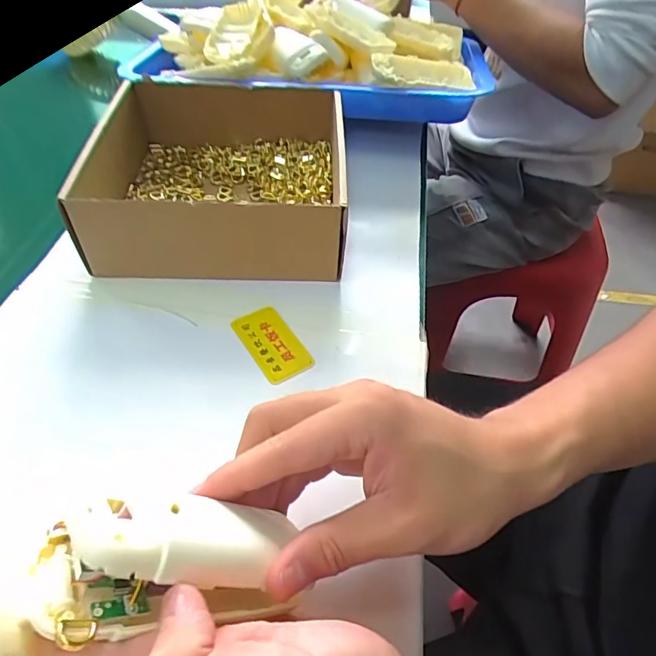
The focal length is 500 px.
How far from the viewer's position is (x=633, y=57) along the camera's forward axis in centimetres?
52.4

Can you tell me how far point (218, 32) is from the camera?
1.848 ft

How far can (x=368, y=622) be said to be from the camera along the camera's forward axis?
0.249 meters

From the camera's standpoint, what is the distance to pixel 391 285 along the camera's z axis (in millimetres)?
405

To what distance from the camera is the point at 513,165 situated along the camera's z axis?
73.3 cm

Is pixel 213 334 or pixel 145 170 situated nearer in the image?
pixel 213 334

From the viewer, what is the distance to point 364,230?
0.456 m

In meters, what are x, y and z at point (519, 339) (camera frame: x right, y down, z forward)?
(0.502, 0.029, 1.318)

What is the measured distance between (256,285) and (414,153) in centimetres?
25.3

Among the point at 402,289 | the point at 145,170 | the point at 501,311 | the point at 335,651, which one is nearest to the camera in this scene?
the point at 335,651

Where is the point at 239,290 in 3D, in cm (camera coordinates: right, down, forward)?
(-7.0, -3.0, 39.6)

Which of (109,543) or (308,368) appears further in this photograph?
(308,368)

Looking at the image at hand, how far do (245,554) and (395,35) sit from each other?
571 mm

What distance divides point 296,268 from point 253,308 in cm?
4.9

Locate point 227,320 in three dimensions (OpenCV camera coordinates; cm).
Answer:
(-7.5, -0.5, 37.2)

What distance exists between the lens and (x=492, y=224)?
0.764 m

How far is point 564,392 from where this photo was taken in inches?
10.76

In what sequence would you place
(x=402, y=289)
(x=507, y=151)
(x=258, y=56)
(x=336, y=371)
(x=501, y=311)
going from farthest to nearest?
(x=501, y=311) > (x=507, y=151) > (x=258, y=56) > (x=402, y=289) > (x=336, y=371)

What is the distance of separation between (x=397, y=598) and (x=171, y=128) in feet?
1.548

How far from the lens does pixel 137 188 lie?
47.2 centimetres

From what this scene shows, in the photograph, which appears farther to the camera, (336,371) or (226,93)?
(226,93)

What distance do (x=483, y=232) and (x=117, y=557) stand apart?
714mm

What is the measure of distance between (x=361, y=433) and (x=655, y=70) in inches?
23.45
